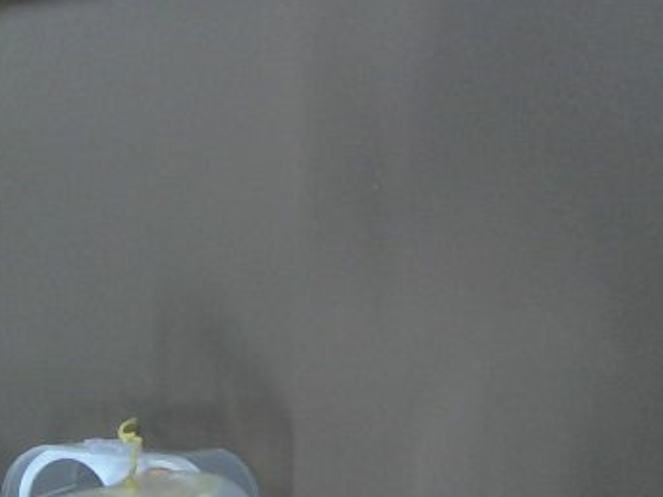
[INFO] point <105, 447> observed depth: 36.3 cm.
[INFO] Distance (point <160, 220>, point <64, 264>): 5.5 cm.
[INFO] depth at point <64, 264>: 41.7 cm.
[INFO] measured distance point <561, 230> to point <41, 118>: 24.9 cm.
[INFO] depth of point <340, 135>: 36.1 cm.
